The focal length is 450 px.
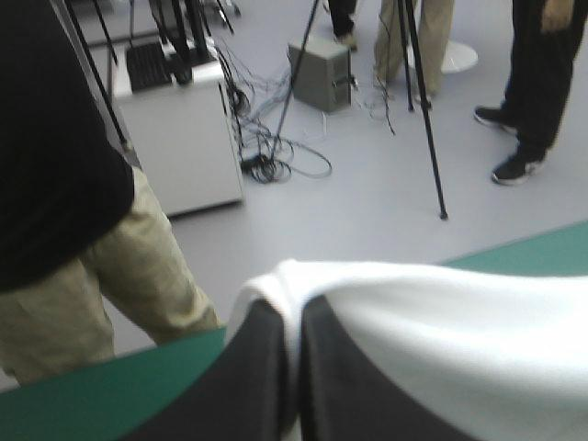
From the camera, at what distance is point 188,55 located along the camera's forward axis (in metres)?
1.63

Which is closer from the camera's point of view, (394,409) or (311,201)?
(394,409)

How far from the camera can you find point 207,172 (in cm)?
181.7

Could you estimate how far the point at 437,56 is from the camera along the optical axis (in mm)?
2069

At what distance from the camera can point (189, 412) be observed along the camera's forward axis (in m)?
0.07

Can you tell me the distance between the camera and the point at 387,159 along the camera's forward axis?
6.781 ft

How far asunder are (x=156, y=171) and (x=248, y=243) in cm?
45.2

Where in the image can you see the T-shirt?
(441, 322)

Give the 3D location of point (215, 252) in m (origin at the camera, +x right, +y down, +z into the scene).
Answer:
(-0.286, 0.208, 1.738)

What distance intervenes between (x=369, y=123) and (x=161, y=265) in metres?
1.81

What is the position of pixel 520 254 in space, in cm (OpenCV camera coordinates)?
(31.8, 7.9, 63.3)

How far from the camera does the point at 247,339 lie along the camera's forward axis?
8.8 centimetres

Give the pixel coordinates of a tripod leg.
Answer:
(427,120)

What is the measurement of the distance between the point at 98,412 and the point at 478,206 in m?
1.57

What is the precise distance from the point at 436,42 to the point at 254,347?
216.0cm

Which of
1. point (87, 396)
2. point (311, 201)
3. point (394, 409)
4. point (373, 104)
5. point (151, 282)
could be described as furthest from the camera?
point (373, 104)

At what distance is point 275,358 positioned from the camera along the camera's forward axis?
8.2cm

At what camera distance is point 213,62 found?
5.503 feet

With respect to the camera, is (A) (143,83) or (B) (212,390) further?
(A) (143,83)
